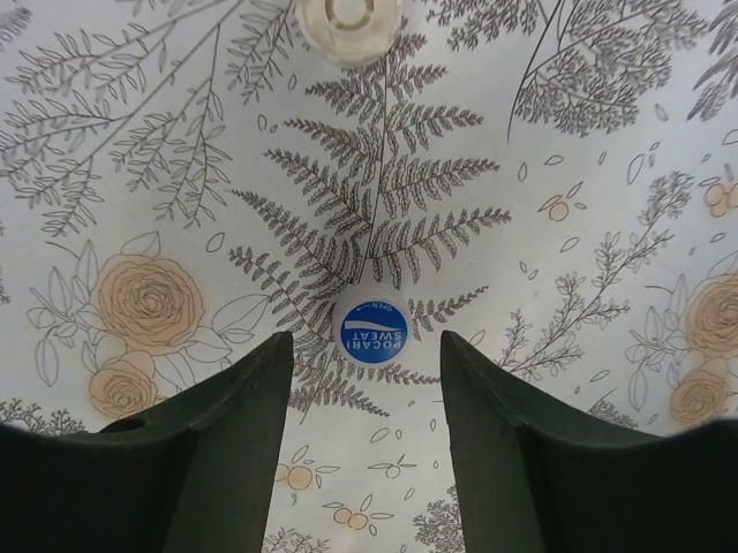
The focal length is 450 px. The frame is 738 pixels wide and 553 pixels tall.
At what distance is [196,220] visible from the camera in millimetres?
164

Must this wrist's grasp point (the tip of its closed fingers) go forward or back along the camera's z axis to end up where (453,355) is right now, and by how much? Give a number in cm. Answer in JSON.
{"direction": "back", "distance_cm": 3.0}

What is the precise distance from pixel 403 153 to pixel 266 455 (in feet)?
0.356

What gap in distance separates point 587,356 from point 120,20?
0.213 metres

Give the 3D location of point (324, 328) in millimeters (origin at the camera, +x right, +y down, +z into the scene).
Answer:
(-18, 19, 180)

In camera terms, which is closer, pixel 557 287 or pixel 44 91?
pixel 44 91

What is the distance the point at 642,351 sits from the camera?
193mm

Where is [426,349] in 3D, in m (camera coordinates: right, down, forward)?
(0.023, 0.028, 0.185)

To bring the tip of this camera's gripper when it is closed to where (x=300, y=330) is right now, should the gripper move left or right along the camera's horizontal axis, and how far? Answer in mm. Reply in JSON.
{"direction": "left", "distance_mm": 26}

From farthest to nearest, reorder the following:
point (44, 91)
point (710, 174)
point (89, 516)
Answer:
point (710, 174) > point (44, 91) > point (89, 516)

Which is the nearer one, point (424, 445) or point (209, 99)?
point (209, 99)

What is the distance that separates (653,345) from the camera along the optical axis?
192mm

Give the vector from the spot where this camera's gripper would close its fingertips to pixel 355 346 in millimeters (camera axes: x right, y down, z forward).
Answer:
(-4, 5, 17)

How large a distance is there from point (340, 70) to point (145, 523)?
0.140 meters

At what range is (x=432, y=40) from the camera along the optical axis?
0.151m

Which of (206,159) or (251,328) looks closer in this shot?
(206,159)

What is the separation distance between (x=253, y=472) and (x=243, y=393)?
2.0 cm

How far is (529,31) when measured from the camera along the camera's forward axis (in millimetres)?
152

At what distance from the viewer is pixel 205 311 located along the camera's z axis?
17.4 cm

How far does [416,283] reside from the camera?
17.7cm

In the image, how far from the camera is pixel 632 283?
18.3 centimetres

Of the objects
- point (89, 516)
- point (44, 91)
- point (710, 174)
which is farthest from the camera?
point (710, 174)

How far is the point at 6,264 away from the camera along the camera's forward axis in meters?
0.163

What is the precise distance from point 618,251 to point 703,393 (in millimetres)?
85

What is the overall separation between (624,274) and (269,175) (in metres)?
0.144

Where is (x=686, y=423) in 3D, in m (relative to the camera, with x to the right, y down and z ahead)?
(0.146, 0.065, 0.206)

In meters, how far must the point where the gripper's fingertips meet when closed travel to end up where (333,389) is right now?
0.049
